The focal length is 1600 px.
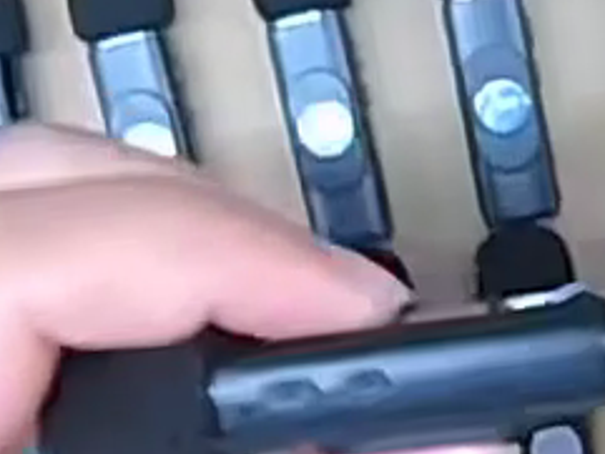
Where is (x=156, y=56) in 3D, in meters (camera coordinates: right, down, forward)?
(-0.028, -0.033, 0.310)

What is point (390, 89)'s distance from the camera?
313 millimetres

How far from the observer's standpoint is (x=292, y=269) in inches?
6.76

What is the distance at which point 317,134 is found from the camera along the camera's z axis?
0.30 meters

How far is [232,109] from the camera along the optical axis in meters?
0.32

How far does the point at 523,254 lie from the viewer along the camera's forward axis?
30.2 centimetres

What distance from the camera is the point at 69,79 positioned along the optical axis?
317 mm

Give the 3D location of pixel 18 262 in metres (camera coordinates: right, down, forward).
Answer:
(-0.028, 0.003, 0.162)

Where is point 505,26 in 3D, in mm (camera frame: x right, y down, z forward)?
(39, -38, 303)

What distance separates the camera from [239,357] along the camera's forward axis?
176mm

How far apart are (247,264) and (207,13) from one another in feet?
0.50

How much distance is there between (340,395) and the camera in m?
0.17

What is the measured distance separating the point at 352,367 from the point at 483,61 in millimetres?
141

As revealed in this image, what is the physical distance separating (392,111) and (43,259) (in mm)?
159

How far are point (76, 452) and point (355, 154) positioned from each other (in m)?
0.14

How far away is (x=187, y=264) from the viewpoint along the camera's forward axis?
16.7 centimetres
